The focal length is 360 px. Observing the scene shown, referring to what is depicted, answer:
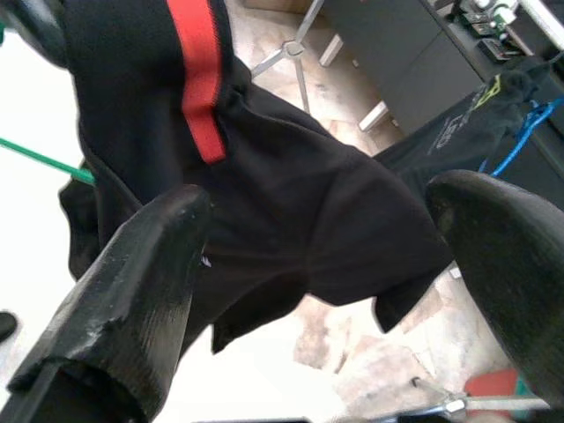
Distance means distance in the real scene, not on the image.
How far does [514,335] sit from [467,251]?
0.022 metres

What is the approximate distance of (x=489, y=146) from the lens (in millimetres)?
576

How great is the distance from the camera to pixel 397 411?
97.2 cm

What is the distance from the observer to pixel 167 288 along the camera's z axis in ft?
0.230

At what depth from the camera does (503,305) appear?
0.076m

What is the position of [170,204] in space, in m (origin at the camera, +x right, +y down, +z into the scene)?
(-0.026, -0.001, 0.080)

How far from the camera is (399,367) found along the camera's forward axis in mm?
1041

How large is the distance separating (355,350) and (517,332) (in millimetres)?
1023

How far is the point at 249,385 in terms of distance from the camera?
0.858 meters

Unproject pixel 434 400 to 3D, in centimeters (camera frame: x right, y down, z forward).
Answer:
(45.2, 57.1, 103.5)

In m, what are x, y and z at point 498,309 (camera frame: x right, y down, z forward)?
(0.048, 0.023, 0.078)

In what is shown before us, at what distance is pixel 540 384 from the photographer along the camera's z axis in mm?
68

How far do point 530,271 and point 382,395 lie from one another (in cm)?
107.4

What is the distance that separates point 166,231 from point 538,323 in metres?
0.075

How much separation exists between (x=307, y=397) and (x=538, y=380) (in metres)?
0.943

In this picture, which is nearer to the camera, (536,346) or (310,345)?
(536,346)

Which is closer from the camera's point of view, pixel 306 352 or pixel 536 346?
pixel 536 346

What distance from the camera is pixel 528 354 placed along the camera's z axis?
0.071 meters

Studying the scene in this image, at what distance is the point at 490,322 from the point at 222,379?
871 mm

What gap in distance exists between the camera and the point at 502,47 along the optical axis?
1145 millimetres

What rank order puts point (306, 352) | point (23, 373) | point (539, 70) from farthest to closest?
1. point (306, 352)
2. point (539, 70)
3. point (23, 373)

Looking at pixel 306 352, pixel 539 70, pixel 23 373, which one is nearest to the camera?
pixel 23 373

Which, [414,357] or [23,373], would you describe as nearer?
[23,373]
